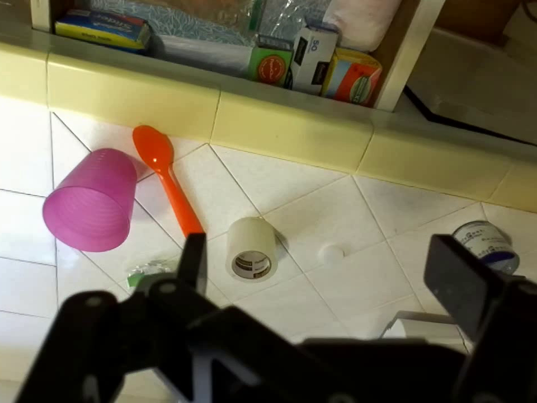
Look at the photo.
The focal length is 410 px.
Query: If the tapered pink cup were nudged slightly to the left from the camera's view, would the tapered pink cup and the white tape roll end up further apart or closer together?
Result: Further apart.
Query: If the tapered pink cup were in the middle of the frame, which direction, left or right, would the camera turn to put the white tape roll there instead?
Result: Right.
